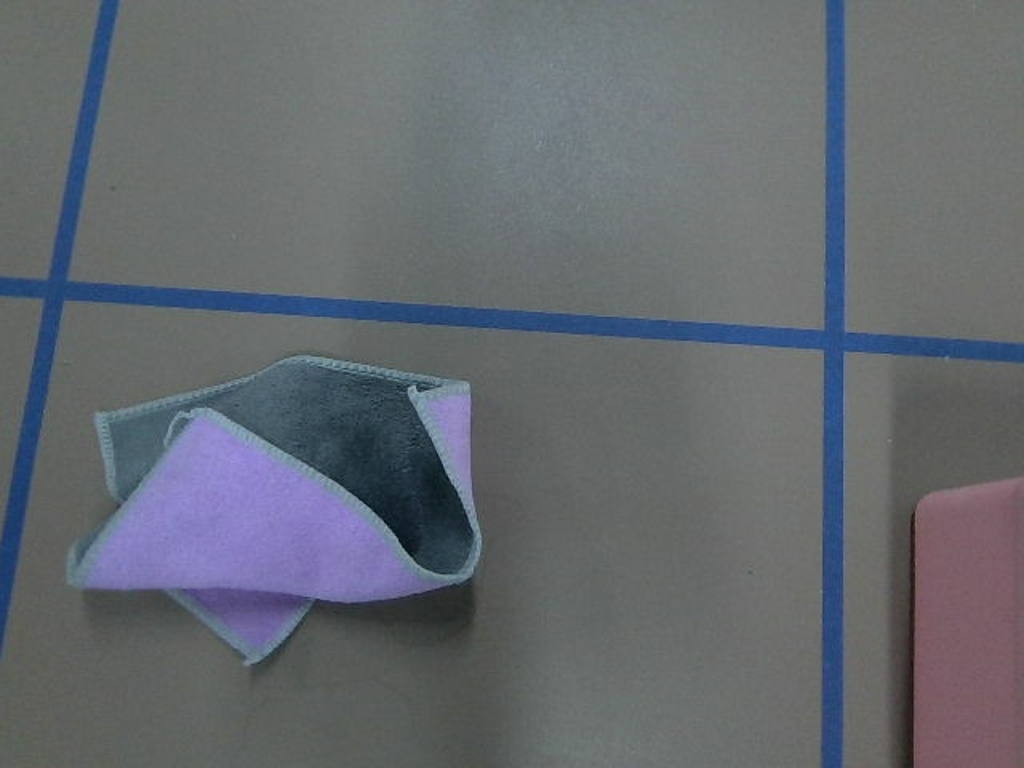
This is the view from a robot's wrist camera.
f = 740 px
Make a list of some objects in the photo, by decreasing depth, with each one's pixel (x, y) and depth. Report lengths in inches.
purple and gray cloth: [260, 498]; 12.8 in
pink block: [968, 567]; 12.1 in

